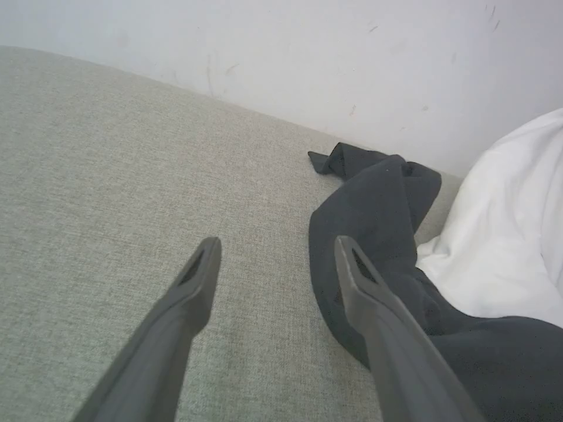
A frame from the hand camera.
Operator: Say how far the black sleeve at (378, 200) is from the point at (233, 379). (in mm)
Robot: About 148 millimetres
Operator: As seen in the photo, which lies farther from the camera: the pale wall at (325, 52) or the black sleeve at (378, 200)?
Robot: The pale wall
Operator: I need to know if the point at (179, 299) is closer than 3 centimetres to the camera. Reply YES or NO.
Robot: NO
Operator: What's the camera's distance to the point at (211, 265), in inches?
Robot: About 3.5 inches
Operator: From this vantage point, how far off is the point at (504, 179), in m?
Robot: About 0.265 metres
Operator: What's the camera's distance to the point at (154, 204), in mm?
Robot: About 204 millimetres
